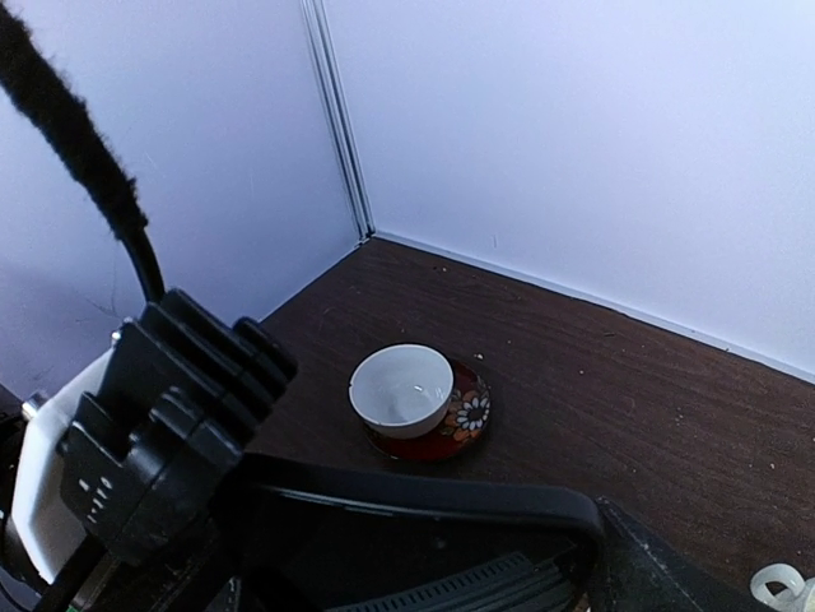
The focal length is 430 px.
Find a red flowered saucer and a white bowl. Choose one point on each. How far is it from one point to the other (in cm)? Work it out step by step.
Red flowered saucer: pixel (465, 421), depth ≈ 49.2 cm
White bowl: pixel (400, 389), depth ≈ 51.8 cm
Gap across the image ≈ 8.4 cm
Depth gap = 51.8 − 49.2 = 2.6 cm
Distance = √(gap across the image² + depth gap²) = √(8.4² + 2.6²) = 8.8 cm
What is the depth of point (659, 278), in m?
0.55
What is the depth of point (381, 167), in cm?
79.5
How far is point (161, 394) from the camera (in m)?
0.05
